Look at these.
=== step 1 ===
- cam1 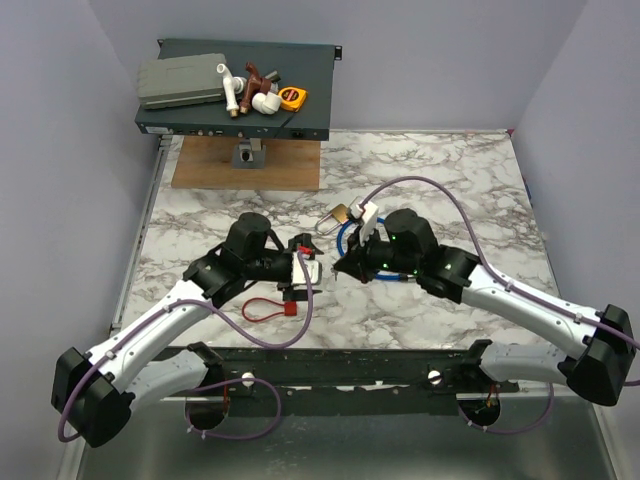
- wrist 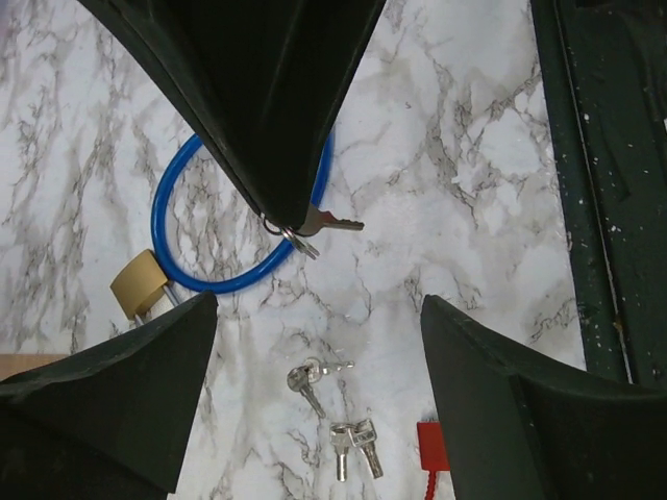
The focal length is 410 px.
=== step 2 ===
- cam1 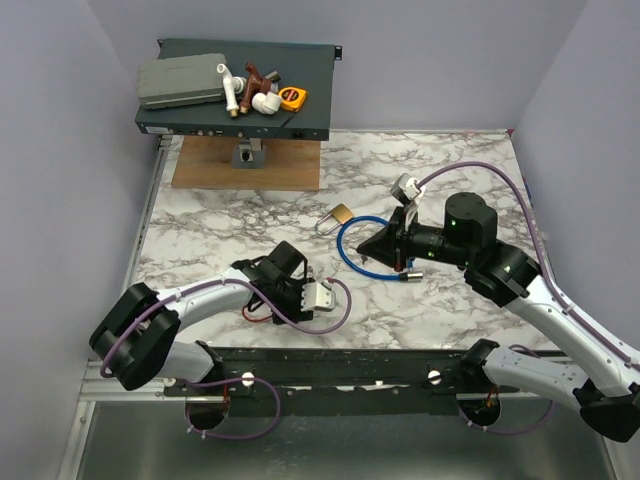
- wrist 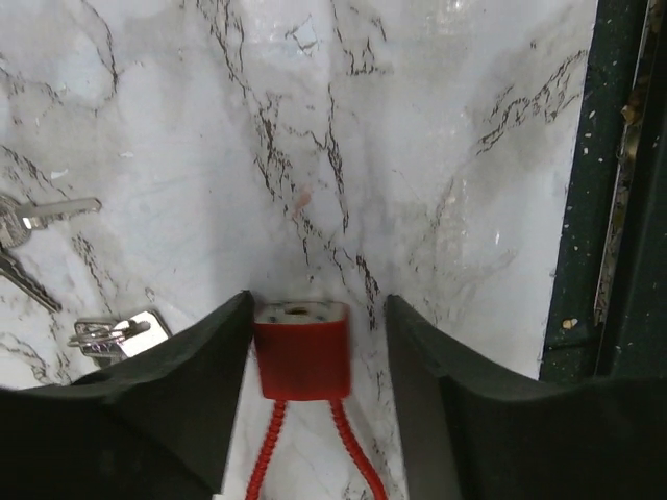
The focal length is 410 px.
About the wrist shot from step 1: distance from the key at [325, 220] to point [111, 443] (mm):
99
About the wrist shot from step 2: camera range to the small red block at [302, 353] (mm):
138
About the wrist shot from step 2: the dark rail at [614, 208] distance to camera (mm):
152
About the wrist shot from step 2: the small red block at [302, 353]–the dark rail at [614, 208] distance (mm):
128
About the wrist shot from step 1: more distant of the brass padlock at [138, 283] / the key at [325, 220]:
brass padlock
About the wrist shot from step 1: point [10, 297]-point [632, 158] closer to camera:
point [632, 158]
